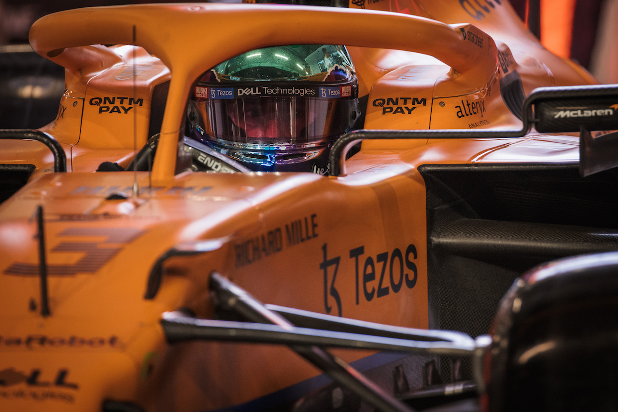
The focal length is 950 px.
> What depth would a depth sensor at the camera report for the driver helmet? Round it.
1.4 meters
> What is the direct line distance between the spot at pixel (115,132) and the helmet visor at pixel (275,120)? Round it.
0.3 meters
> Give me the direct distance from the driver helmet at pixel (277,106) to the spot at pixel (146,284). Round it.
0.5 meters
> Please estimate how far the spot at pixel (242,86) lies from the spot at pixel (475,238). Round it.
0.4 meters
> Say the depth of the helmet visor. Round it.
1.4 meters
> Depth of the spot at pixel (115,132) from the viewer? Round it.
1.6 meters
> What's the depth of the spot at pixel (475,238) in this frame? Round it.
1.3 meters
